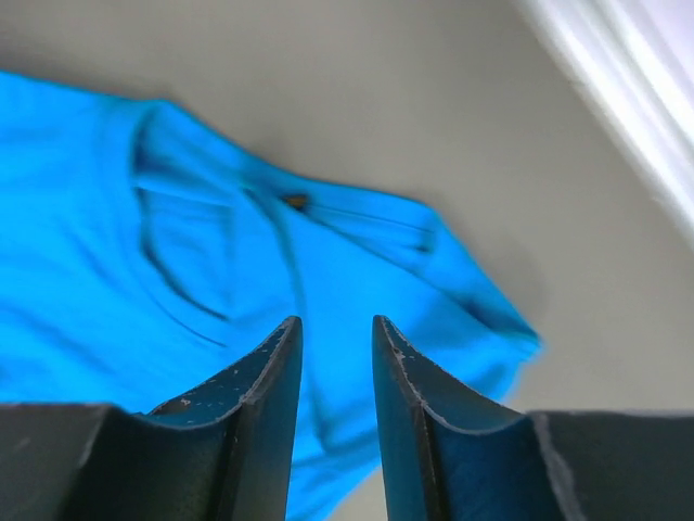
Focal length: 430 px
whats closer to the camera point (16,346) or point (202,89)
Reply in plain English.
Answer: Point (202,89) is closer.
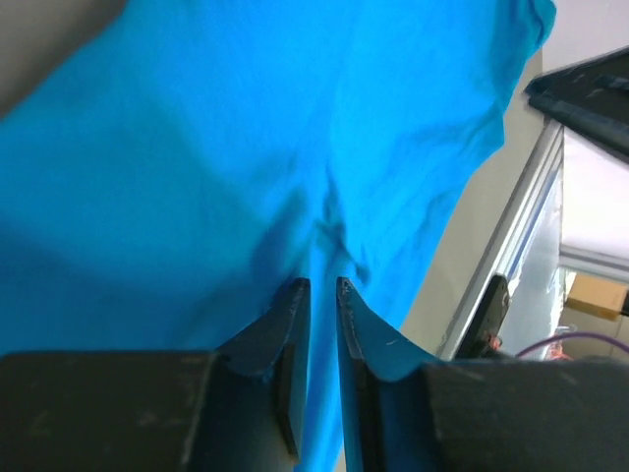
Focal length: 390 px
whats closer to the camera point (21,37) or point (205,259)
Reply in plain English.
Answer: Point (21,37) is closer.
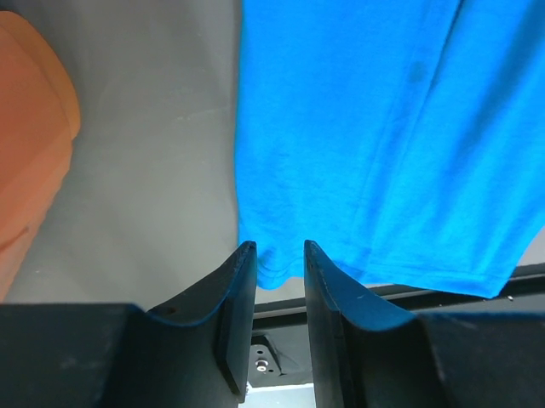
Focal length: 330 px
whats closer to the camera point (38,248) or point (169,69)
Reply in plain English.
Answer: Point (169,69) is closer.
